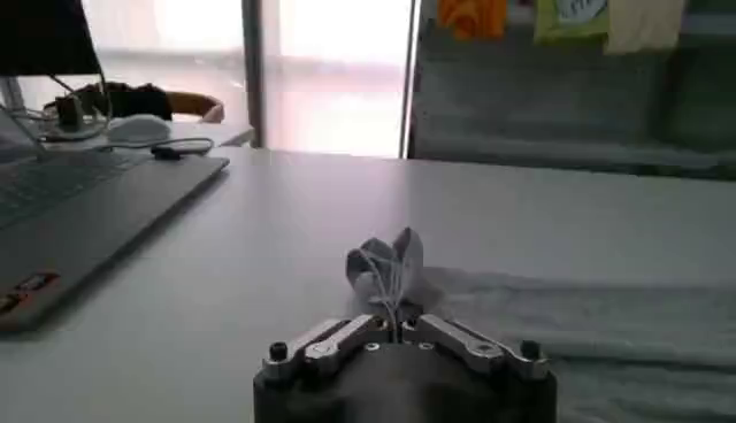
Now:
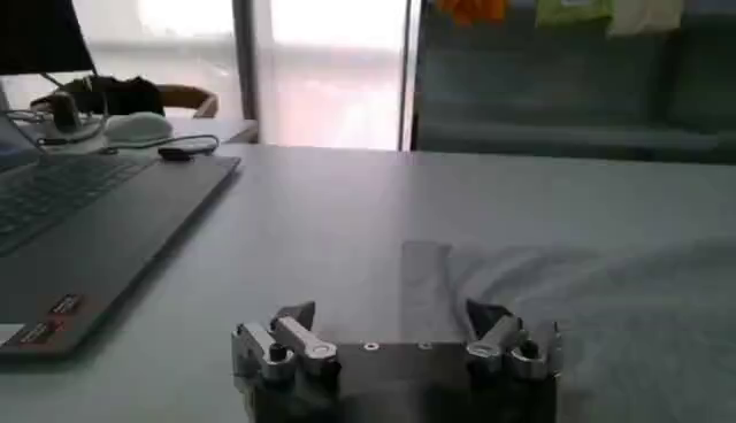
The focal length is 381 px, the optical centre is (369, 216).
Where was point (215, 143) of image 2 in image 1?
[209, 145]
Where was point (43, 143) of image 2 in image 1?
[44, 140]
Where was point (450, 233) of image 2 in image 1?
[420, 234]
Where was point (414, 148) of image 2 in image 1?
[412, 156]
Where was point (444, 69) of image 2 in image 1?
[445, 82]
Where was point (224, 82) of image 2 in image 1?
[234, 91]
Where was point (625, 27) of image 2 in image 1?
[622, 44]
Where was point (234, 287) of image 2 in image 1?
[200, 274]
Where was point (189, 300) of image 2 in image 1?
[155, 284]
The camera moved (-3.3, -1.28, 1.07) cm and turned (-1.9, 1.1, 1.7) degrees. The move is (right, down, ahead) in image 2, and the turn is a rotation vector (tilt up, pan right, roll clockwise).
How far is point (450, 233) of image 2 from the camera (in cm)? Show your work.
Match in image 1: (420, 234)
Lens distortion: small
With the camera's turn undone = (420, 234) rotated by (1.9, -1.1, -1.7) degrees = (413, 220)
Disparity in x = 413 - 450 = -37 px
Pixels from centre = 413 - 369 = 44 px
Depth = (focal length * move right - pixels from centre * move ahead) / disparity = (381 * (-3.3) - 44 * 1.07) / (-37) = (-1257.3 - 47.08) / (-37) = -1304.38 / (-37) = 35.3 cm
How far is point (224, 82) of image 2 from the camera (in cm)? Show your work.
Match in image 1: (234, 91)
Lens distortion: small
With the camera's turn undone = (234, 91) rotated by (1.9, -1.1, -1.7) degrees = (220, 80)
Disparity in x = 220 - 224 = -4 px, too small to triangulate
Depth by eye ≈ 171.4 cm
